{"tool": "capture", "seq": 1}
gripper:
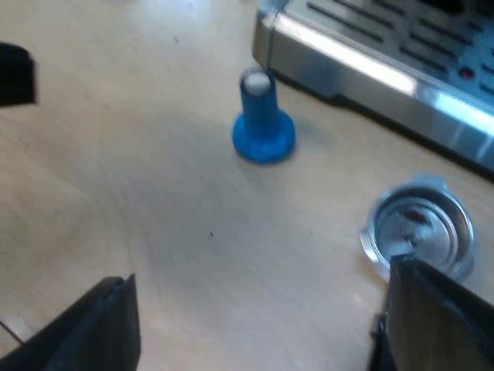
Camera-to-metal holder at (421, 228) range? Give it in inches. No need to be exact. roughly 12 inches
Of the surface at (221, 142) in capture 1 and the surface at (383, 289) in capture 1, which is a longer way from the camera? the surface at (221, 142) in capture 1
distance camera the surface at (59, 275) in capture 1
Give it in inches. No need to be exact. roughly 14 inches
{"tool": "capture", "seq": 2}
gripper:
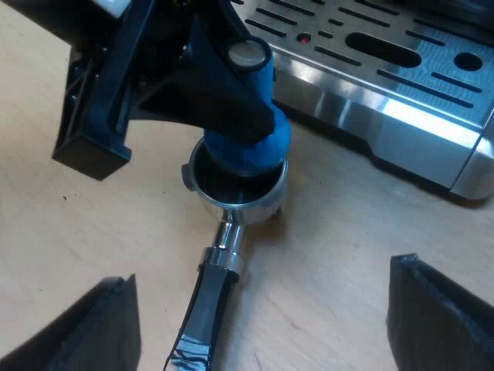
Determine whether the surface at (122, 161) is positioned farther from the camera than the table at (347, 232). no
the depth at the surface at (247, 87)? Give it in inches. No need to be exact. roughly 9 inches
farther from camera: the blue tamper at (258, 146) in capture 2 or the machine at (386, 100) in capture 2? the machine
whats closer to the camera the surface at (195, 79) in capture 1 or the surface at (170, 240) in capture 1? the surface at (170, 240) in capture 1
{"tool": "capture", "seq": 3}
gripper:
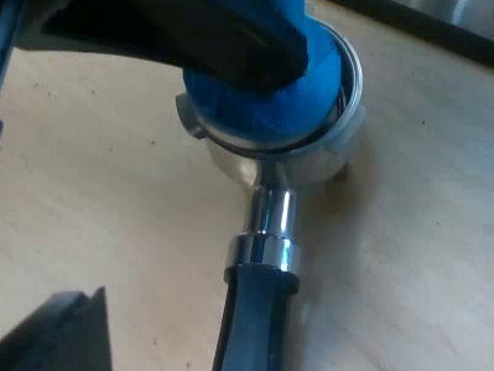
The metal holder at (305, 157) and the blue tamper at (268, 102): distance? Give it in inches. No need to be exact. roughly 1 inch
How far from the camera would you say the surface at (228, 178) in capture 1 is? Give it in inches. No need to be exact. roughly 15 inches
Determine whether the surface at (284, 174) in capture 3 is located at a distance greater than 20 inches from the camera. no
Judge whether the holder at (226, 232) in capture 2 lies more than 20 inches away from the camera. no
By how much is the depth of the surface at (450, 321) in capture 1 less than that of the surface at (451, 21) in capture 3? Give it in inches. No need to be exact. 9 inches
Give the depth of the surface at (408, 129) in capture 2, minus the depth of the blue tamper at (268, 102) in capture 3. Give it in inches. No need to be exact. 3 inches
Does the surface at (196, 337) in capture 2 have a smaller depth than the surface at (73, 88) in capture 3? yes
